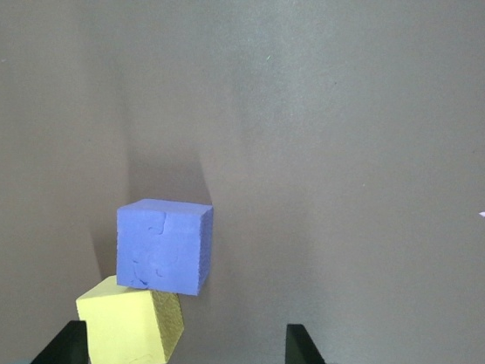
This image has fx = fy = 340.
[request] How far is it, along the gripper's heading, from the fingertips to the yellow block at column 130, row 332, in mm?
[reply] 89 mm ahead.
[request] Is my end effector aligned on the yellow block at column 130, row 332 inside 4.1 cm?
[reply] No
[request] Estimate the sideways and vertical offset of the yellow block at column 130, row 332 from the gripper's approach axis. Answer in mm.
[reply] You'd move 49 mm to the left and 36 mm down.
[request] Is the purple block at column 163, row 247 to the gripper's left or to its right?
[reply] Left, no doubt.
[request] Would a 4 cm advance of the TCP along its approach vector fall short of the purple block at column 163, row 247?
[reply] Yes
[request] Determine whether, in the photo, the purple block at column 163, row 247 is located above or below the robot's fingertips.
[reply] In the photo, the purple block at column 163, row 247 is above the robot's fingertips.
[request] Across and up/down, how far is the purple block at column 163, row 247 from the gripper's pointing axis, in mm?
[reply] Aligning the claw with the purple block at column 163, row 247 in the gripper's frame takes 22 mm to the left and 31 mm up.
